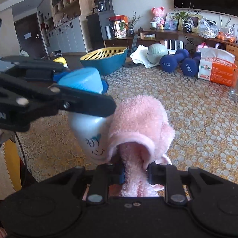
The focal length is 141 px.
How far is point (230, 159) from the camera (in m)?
0.201
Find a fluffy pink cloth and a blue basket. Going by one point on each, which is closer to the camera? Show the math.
Fluffy pink cloth: at (140, 125), depth: about 11.3 cm
Blue basket: at (106, 59), depth: about 42.8 cm
Depths: 11.3 < 42.8
Answer: fluffy pink cloth
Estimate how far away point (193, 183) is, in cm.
7.4
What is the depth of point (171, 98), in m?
0.345
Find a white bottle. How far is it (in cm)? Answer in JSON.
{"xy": [91, 138], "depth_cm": 12.3}
